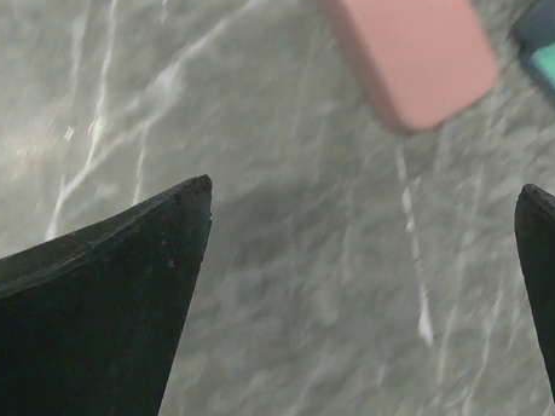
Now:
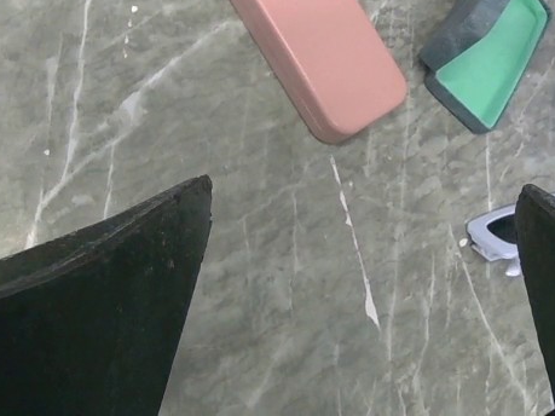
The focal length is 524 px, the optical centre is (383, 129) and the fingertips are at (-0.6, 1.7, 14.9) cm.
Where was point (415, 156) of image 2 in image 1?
[496, 150]
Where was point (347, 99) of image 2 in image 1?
[421, 89]
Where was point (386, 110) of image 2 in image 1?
[467, 103]
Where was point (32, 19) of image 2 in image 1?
out of view
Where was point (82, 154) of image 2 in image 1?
[110, 137]
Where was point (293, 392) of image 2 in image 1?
[329, 413]
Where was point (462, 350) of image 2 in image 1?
[523, 375]
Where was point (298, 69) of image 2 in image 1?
[366, 49]
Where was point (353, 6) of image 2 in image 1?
out of view
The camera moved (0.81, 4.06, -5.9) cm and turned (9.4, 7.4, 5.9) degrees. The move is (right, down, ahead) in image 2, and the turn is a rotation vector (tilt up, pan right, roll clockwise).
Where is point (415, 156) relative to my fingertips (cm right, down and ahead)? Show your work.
In image 1: (496, 150)
Lens distortion: small
Corrected for the turn = (496, 150) rotated by (-9.4, -7.4, -5.9) degrees = (434, 228)
Disparity in y = 228 - 156 = 72 px
Pixels from centre = 228 - 129 = 99 px
Depth = (focal length · move down - pixels from centre · move ahead) / disparity = (524 · 4.06 - 99 · (-5.9)) / 72 = (2127.44 - (-584.1)) / 72 = 2711.54 / 72 = 37.7 cm
Right of the camera = (x - centre x) · depth / focal length = (415 - 383) · 37.7 / 524 = 2.3 cm
Down from the camera = (y - centre y) · depth / focal length = (156 - 129) · 37.7 / 524 = 1.9 cm
From the fingertips = (right, down, depth) - fingertips = (2.3, 1.9, 37.7) - (-0.6, 1.7, 14.9) = (2.9, 0.2, 22.8) cm
If I closed now, would that point be between the fingertips? no
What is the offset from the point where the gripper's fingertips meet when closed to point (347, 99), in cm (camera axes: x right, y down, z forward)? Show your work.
In image 1: (421, 89)
Lens distortion: small
Corrected for the turn = (421, 89) rotated by (-9.4, -7.4, -5.9) degrees = (353, 175)
Disparity in y = 175 - 99 = 76 px
Pixels from centre = 175 - 129 = 46 px
Depth = (focal length · move down - pixels from centre · move ahead) / disparity = (524 · 4.06 - 46 · (-5.9)) / 76 = (2127.44 - (-271.4)) / 76 = 2398.84 / 76 = 31.6 cm
Right of the camera = (x - centre x) · depth / focal length = (347 - 383) · 31.6 / 524 = -2.2 cm
Down from the camera = (y - centre y) · depth / focal length = (99 - 129) · 31.6 / 524 = -1.8 cm
From the fingertips = (right, down, depth) - fingertips = (-2.2, -1.8, 31.6) - (-0.6, 1.7, 14.9) = (-1.6, -3.5, 16.7) cm
If I closed now, would that point be between the fingertips? no
